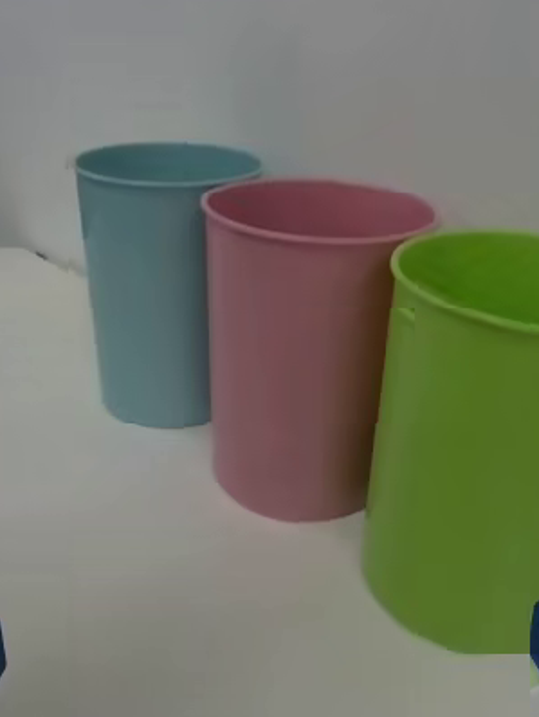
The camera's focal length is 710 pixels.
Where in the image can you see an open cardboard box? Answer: not in this picture
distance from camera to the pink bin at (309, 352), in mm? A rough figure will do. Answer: 478 millimeters
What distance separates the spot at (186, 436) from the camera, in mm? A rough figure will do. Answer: 650 millimeters
